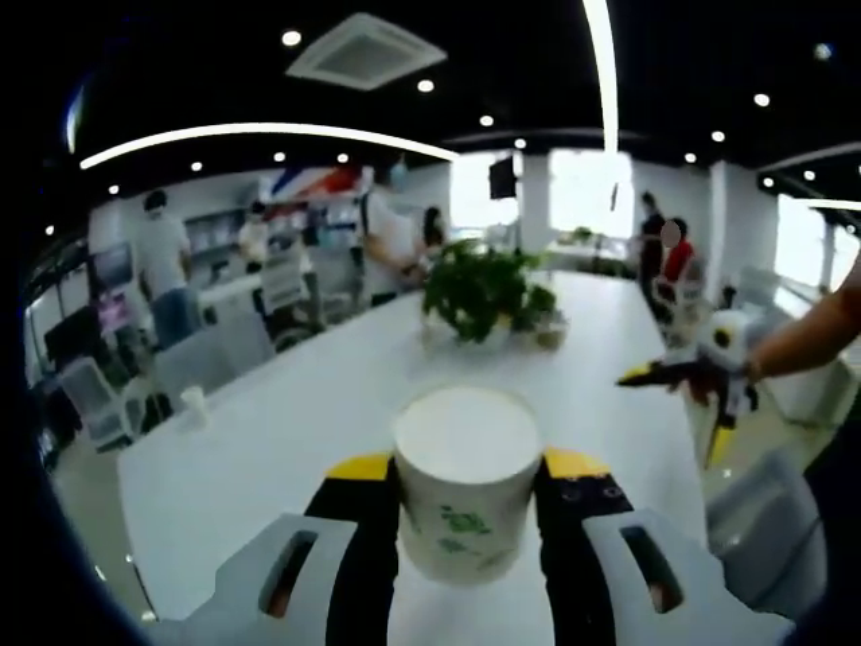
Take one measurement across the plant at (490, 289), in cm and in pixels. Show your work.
Physical size ≈ 23.9 cm
Edge pixels: (490, 249), (490, 333)
Size in the image = 333 − 249 = 84 px
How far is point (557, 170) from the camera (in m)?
4.691
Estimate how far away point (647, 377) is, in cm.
29.4
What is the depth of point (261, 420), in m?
0.539
